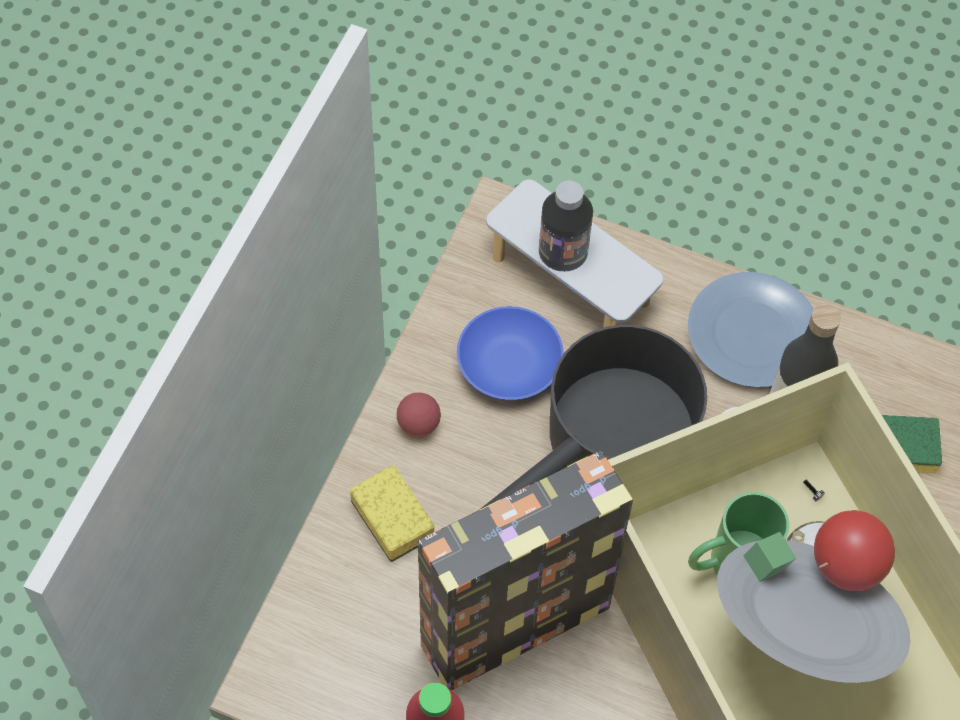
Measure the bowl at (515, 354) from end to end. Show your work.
Real size ≈ 11.4 cm
Endpoints: (462, 333), (553, 370)
Size in pixels = √((553 − 462)² + (370 − 333)²) = 98 px
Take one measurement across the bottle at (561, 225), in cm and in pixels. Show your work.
Real size ≈ 5.5 cm
Endpoints: (540, 224), (590, 228)
Size in pixels = √((590 − 540)² + (228 − 224)²) = 50 px
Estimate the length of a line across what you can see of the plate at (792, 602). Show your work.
Real size ≈ 19.9 cm
Endpoints: (723, 562), (901, 664)
Size in pixels = √((901 − 723)² + (664 − 562)²) = 205 px
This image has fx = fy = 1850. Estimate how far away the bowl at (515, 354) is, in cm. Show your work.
Distance from the camera = focal length × real size / size in pixels = 1850 × 11.4 / 98 = 215.2 cm
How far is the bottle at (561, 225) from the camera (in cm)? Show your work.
Distance from the camera = focal length × real size / size in pixels = 1850 × 5.5 / 50 = 203.5 cm
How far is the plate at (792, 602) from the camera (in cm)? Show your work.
Distance from the camera = focal length × real size / size in pixels = 1850 × 19.9 / 205 = 179.6 cm
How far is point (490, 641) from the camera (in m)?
1.873
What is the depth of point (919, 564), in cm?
194.6
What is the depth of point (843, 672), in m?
1.781
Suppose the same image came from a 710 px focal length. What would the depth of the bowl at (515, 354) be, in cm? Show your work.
Distance from the camera = focal length × real size / size in pixels = 710 × 11.4 / 98 = 82.6 cm
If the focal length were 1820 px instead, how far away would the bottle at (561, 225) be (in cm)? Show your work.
Distance from the camera = focal length × real size / size in pixels = 1820 × 5.5 / 50 = 200.2 cm
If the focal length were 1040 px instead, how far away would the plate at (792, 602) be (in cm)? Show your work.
Distance from the camera = focal length × real size / size in pixels = 1040 × 19.9 / 205 = 101.0 cm
